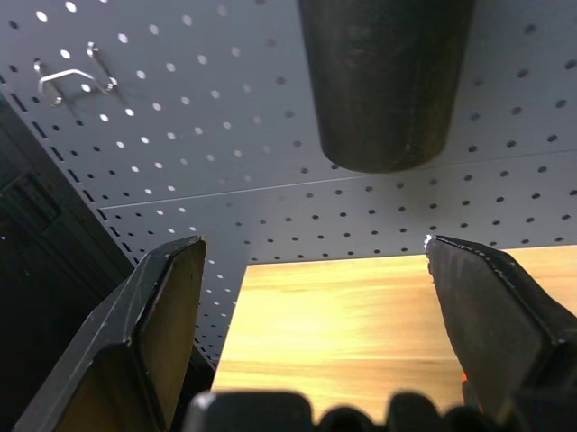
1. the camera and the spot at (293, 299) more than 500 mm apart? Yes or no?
No
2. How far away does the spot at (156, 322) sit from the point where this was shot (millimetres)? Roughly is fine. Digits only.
68
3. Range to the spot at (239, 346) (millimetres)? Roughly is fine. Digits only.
321
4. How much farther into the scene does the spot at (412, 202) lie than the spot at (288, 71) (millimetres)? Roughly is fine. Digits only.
57
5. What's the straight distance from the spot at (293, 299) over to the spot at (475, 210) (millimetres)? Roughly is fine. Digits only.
179
